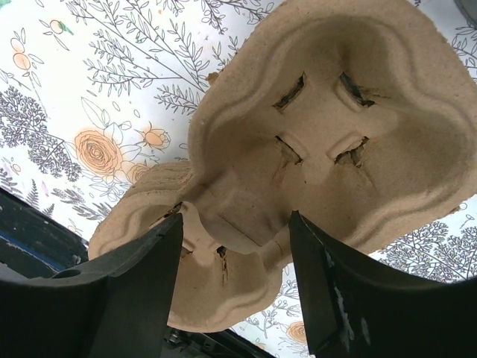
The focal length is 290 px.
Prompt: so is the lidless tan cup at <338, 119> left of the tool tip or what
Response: no

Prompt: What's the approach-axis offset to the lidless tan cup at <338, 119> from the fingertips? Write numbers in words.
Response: four centimetres

